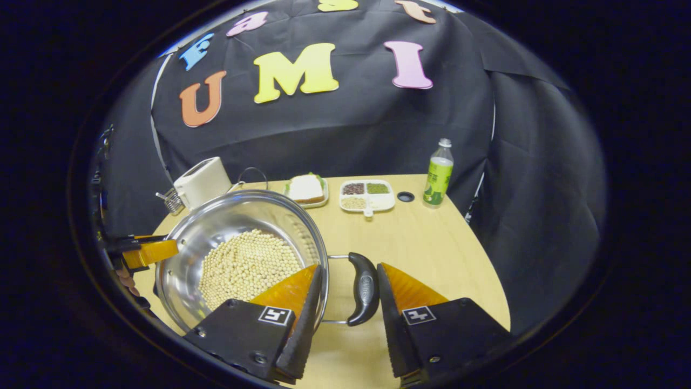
does the camera sit more than 50 cm from the surface at (299, 263)
Return JSON.
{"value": false}
Would you say the surface at (482, 158) sits under 100 cm away from the camera? Return JSON.
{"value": true}
Using depth, how far is the surface at (482, 158) from the surface at (299, 122) (centimetres)? Return JSON.
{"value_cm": 87.6}
Depth estimate for the surface at (444, 129), please. Report lengths in centimetres. Return JSON.
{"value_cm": 61.0}
Figure out whether the surface at (392, 233) or the surface at (268, 154) is nearer the camera. Return JSON.
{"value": "surface at (392, 233)"}
